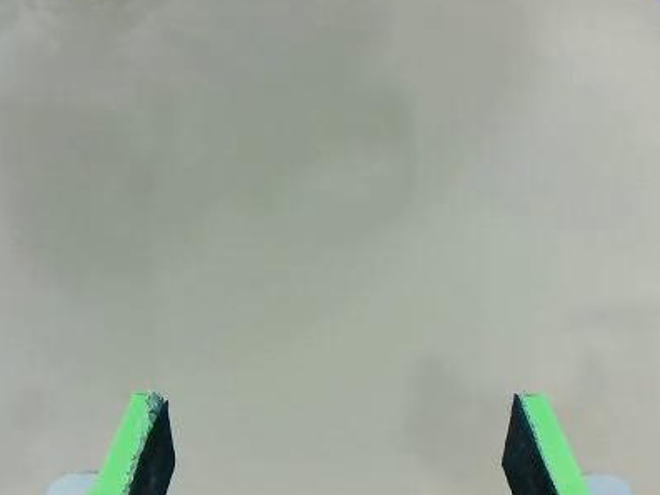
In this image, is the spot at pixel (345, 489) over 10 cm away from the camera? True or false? True.
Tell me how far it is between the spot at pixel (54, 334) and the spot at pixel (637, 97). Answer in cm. Roughly 42.1 cm.
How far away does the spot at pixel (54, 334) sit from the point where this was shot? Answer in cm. Roughly 33.7 cm.
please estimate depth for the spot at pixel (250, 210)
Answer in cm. Roughly 35.6 cm.
